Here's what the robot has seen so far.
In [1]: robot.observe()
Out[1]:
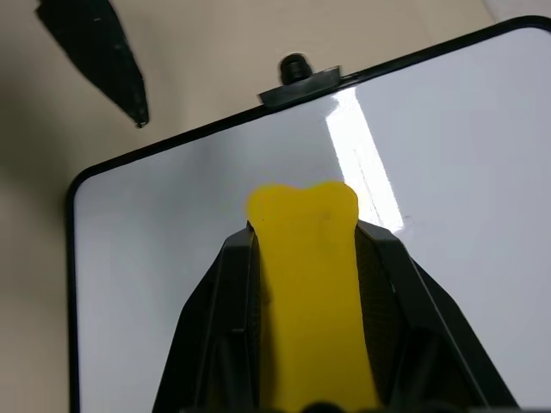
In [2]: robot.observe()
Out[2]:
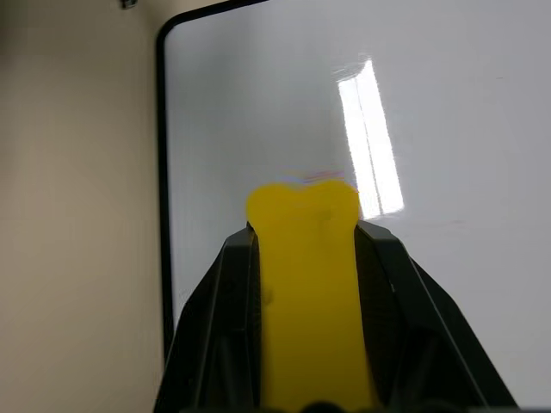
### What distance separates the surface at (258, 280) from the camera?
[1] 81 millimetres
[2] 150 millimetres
[1]

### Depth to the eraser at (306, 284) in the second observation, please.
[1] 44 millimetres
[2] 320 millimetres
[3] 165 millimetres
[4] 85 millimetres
[4]

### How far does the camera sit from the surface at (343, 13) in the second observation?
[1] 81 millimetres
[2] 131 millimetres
[2]

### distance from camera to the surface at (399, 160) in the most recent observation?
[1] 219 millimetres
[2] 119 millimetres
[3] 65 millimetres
[2]

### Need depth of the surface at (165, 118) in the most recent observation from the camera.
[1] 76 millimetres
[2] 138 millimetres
[2]

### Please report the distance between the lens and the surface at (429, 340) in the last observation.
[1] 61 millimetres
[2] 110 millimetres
[1]

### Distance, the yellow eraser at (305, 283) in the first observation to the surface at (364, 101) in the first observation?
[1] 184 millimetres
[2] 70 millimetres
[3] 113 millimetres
[2]

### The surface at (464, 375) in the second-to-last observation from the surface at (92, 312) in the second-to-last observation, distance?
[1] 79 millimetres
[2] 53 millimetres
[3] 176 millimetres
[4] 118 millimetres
[4]

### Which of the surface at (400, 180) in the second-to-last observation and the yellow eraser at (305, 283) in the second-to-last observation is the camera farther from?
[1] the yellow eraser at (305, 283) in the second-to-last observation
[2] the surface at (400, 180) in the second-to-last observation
[2]

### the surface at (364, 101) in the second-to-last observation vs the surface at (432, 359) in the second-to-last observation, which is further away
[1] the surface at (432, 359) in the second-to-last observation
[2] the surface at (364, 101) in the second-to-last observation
[2]

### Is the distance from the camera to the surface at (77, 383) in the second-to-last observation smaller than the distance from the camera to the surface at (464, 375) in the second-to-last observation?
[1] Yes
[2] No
[2]

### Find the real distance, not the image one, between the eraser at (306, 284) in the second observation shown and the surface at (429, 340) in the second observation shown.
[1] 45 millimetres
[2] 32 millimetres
[2]

